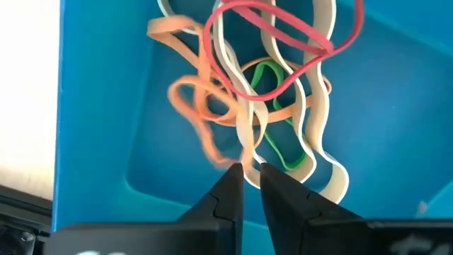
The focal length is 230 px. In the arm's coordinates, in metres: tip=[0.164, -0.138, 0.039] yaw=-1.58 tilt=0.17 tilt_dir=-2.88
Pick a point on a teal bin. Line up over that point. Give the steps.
Teal bin: at (136, 173)
Spot straight below the gripper: (243, 139)
Error right in the picture ≈ -0.076 m
Error up in the picture ≈ -0.038 m
Picture right, in the arm's axes = (cos(yaw), sin(yaw)) = (cos(-1.58), sin(-1.58)) = (-0.009, -1.000)
Picture up, in the arm's axes = (-sin(yaw), cos(yaw)) = (1.000, -0.009)
Move = error right · picture right + error up · picture up = -0.076 · (-0.009, -1.000) + (-0.038) · (1.000, -0.009) = (-0.037, 0.076) m
New position = tip + move = (0.164, -0.138) + (-0.037, 0.076) = (0.127, -0.062) m
Distance to move = √((-0.037)² + 0.076²) = 0.085 m
Lined up before moving (within 0.02 m)? 0.085 ≥ 0.02, so no
